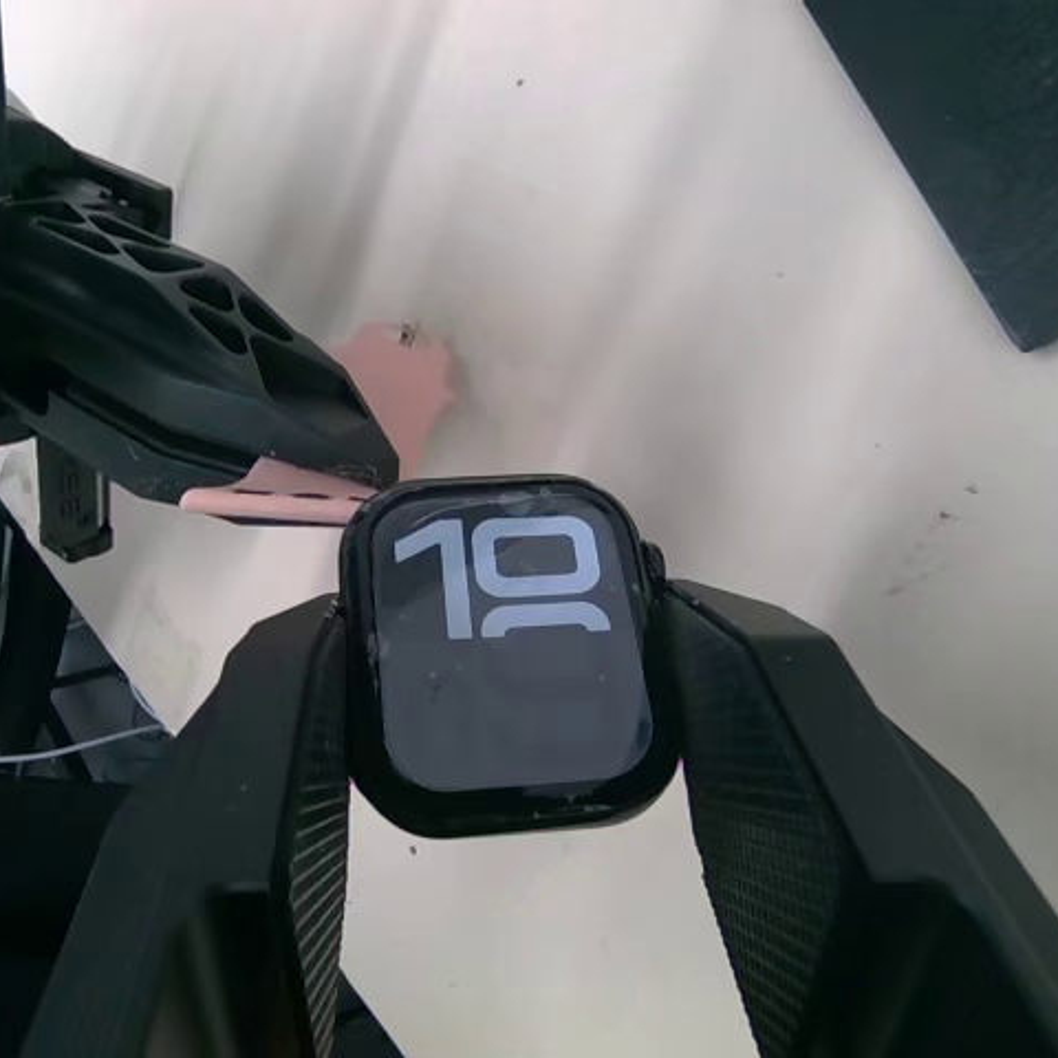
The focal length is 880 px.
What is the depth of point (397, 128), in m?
0.242
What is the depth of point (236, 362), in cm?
11.9
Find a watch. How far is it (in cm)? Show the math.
Pixel: (510, 651)
Edges: (496, 480), (520, 832)
Apparent size = √((520 − 496)² + (832 − 480)²) = 353 px
Actual size ≈ 3.8 cm
Depth = focal length × actual size ÷ apparent size = 880 × 3.8 ÷ 353 = 9.5 cm
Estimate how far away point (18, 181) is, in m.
0.140
